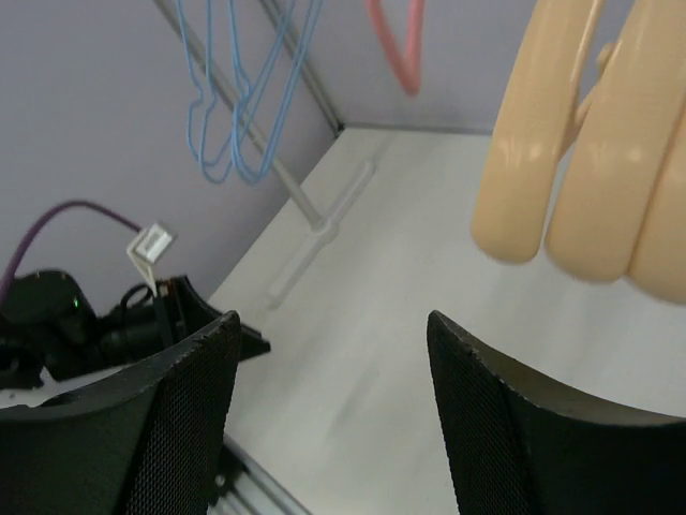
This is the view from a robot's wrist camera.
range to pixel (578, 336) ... 52.2cm
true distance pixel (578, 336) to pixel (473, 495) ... 50.2cm
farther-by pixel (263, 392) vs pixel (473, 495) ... 58.1cm
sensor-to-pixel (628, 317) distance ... 51.0cm
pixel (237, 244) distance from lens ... 99.4cm
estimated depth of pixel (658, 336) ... 48.4cm
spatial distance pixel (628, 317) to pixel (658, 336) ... 3.7cm
